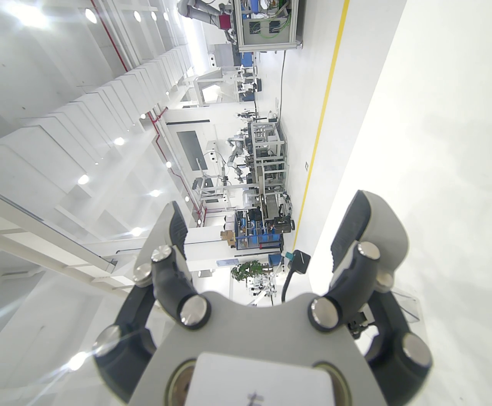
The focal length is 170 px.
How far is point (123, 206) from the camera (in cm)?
455.3
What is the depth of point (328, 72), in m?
1.843
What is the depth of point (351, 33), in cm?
142.8
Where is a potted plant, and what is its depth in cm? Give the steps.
Position in the image: (251, 268)
Opposite edges: (231, 275), (262, 265)
Size in the image = √((262 - 231)² + (275 - 265)²) = 33 px
True size ≈ 115.6 cm
Depth = focal length × true size / size in the image = 170 × 115.6 / 33 = 595.5 cm
